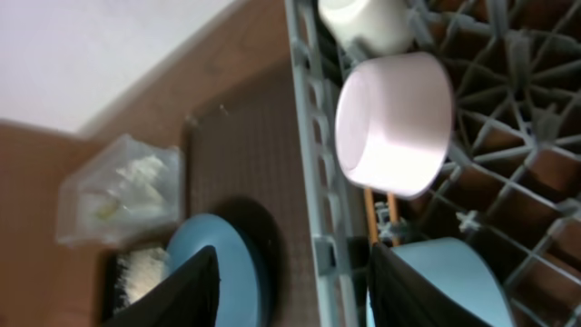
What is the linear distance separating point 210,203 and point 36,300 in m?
0.752

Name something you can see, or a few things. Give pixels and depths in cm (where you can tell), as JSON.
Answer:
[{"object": "pink bowl", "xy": [395, 123], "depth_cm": 19.3}, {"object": "chopsticks", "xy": [393, 216]}, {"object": "light-blue bowl", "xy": [445, 286]}]

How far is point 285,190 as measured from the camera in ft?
1.278

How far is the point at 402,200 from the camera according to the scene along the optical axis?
0.946 ft

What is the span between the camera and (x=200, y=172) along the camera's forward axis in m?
0.512

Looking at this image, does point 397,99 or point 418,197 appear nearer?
point 397,99

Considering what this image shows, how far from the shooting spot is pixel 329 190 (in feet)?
0.873

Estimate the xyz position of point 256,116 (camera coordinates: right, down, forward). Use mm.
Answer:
(-48, -69, 449)

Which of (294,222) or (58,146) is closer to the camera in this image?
(294,222)

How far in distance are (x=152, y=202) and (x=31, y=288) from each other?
2.023ft

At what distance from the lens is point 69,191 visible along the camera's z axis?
0.645 meters

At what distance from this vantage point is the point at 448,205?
0.264 m

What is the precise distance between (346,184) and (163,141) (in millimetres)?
460

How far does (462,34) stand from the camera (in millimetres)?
280

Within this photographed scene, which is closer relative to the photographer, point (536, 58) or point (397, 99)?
point (397, 99)

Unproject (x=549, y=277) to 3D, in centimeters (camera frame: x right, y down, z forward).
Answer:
(19.5, 8.6, 21.7)

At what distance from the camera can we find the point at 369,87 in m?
0.206

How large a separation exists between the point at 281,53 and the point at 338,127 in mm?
222
